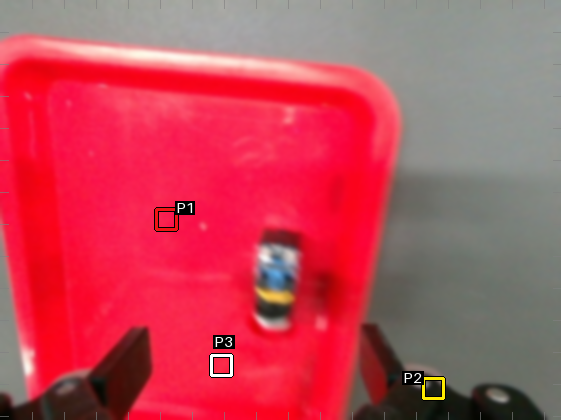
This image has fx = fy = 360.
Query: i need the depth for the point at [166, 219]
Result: 27.3 cm
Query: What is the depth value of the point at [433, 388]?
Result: 10.1 cm
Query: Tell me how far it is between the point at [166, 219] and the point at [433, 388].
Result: 22.1 cm
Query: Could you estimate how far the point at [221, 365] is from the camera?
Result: 31.0 cm
